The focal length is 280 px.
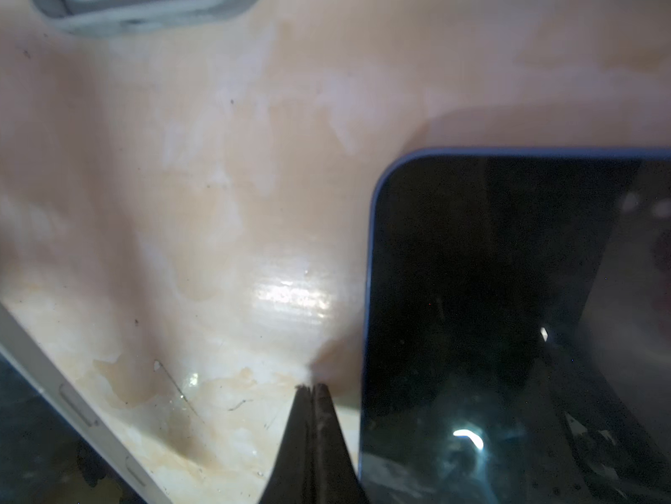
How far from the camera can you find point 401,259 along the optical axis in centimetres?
6.7

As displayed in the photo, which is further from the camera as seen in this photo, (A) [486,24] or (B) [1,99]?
(B) [1,99]

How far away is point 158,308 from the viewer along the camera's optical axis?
0.109m

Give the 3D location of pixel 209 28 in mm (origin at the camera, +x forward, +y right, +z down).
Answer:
(68, -33, -54)

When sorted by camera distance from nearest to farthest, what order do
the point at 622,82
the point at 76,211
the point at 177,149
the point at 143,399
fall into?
the point at 622,82, the point at 177,149, the point at 76,211, the point at 143,399

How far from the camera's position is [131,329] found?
0.119m

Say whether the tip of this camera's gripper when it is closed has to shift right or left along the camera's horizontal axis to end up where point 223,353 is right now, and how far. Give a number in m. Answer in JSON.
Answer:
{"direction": "left", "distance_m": 0.034}

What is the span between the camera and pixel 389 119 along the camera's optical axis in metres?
0.066

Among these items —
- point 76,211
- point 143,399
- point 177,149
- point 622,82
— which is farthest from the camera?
point 143,399

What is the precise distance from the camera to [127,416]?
0.478 ft

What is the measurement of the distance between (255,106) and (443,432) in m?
0.097

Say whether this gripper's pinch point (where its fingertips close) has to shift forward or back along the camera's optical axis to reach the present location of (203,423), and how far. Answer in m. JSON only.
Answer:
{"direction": "forward", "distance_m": 0.030}

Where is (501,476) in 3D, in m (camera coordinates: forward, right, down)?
(0.081, 0.043, 0.055)

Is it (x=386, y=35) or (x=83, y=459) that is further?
(x=83, y=459)

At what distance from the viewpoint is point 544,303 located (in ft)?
0.203

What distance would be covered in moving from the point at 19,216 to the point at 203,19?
0.417 ft

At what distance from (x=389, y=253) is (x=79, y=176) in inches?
4.58

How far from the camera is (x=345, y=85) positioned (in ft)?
0.214

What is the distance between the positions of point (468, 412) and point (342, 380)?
37mm

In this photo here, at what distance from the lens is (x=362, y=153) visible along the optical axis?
70 mm

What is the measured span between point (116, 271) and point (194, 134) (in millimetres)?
70

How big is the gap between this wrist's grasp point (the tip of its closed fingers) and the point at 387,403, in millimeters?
28

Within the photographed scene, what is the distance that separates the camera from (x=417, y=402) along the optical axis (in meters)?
0.080

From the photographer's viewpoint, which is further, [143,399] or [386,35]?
[143,399]

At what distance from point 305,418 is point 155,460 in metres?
0.134

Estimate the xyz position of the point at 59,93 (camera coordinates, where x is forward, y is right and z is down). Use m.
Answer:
(0.087, -0.096, -0.051)

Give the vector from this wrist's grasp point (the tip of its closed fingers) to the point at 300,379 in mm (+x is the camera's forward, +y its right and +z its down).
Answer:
(4, -3, -5)
